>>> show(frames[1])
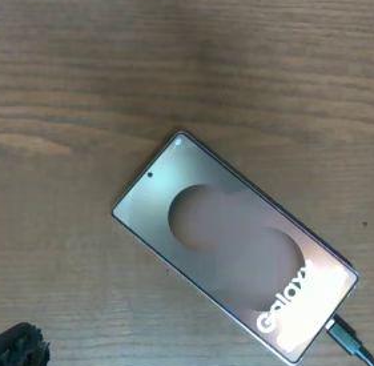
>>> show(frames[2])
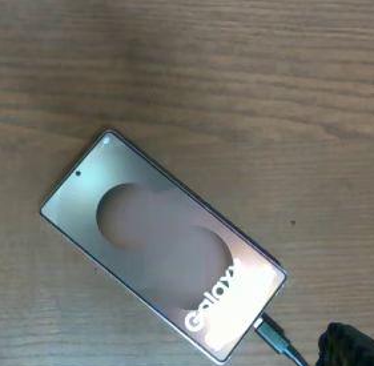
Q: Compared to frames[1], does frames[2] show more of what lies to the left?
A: no
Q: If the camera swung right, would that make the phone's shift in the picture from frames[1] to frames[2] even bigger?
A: yes
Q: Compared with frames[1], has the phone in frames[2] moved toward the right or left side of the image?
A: left
